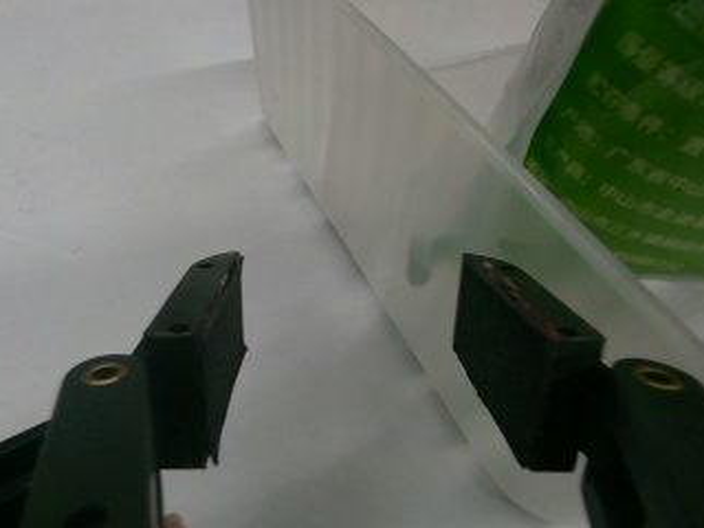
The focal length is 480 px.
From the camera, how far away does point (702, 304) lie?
190mm

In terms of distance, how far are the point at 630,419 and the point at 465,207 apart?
5.2cm

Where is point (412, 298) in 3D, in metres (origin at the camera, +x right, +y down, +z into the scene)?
(0.019, 0.011, 0.152)

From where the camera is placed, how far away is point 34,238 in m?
0.18

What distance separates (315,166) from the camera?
0.627ft

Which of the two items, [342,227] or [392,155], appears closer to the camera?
[392,155]

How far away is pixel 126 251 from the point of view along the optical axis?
17.9 centimetres

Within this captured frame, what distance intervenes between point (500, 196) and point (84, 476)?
80 mm

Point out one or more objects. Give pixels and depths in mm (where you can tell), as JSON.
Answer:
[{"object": "bag", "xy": [665, 141]}, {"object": "translucent wall", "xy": [368, 141], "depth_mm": 141}]

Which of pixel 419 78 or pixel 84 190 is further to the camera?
pixel 84 190

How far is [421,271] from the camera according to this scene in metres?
0.14

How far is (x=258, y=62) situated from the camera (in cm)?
20.7

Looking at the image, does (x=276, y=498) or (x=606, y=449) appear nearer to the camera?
(x=606, y=449)

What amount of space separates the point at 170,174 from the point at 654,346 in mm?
189

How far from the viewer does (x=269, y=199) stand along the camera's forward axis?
0.678 feet

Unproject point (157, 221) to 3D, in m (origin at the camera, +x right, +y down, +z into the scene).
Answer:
(-0.080, -0.018, 0.190)

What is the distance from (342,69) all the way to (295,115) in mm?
55

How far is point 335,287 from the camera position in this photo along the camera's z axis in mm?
183
